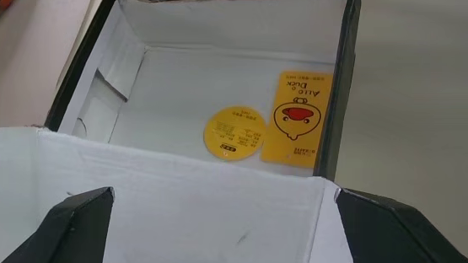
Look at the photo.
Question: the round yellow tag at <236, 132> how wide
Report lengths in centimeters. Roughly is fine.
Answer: 4

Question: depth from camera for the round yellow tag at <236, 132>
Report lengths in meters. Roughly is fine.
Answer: 0.24

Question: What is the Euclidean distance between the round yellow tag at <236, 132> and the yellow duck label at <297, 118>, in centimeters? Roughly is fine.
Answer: 4

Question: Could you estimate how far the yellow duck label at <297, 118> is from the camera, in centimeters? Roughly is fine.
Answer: 23

